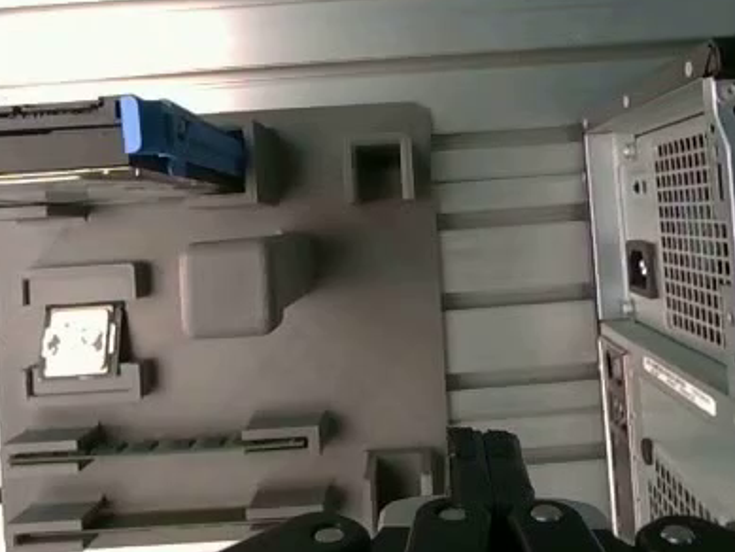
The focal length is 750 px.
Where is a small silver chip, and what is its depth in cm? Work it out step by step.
Location: (80, 343)
Edges: (42, 341), (118, 341)
Size in the image = 118 - 42 = 76 px
Physical size: about 3.6 cm
Distance = focal length * physical size / size in the image = 750 * 3.6 / 76 = 35.5 cm
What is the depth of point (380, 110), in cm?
37.3
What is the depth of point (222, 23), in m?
0.378
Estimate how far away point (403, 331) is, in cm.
36.9
